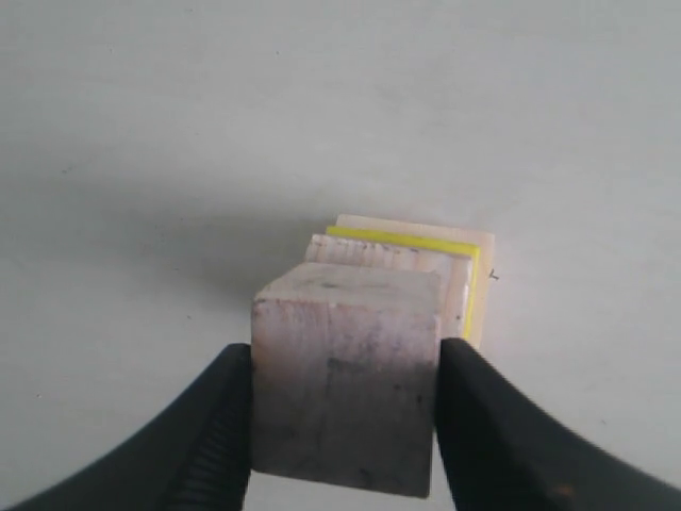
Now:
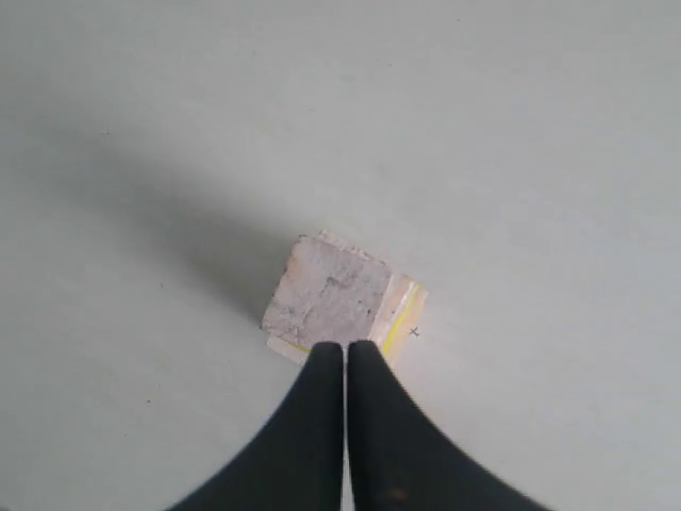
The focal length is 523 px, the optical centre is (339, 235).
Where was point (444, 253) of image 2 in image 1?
[498, 173]
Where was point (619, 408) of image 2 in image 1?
out of view
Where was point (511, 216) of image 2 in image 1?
[570, 92]
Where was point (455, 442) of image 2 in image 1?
[591, 398]
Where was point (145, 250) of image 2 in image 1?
[152, 293]
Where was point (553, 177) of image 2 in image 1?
[611, 17]
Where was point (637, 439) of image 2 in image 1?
out of view
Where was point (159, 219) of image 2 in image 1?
[152, 253]
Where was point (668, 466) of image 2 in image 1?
out of view
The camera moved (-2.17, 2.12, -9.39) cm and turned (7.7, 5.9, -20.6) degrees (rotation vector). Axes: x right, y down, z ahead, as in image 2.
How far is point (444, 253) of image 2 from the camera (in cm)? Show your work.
Same point in image 1: (498, 173)
Lens distortion: small
Corrected for the turn = (498, 173) rotated by (-7.7, -5.9, 20.6) degrees = (441, 292)
Shift in y = 292 − 253 = 39 px
Pixels from centre = 292 − 235 = 57 px
Depth = (focal length × move down − pixels from centre × move ahead) / shift = (523 × 2.12 − 57 × (-9.39)) / 39 = (1108.76 − (-535.23)) / 39 = 1643.99 / 39 = 42.2 cm
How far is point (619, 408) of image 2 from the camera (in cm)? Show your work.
Same point in image 1: out of view, so can't triangulate
Depth by eye ≈ 39.0 cm
